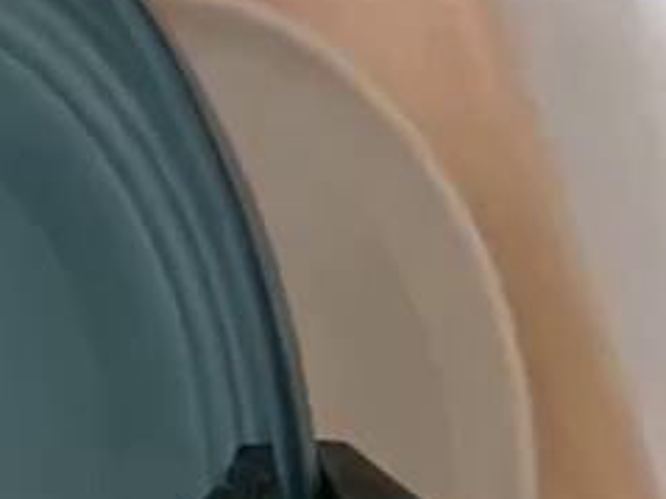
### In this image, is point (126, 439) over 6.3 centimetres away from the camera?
yes

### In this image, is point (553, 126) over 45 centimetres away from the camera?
no

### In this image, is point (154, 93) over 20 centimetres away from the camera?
no

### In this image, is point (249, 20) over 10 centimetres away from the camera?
yes

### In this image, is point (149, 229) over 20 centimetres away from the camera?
no

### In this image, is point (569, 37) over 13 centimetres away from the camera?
yes

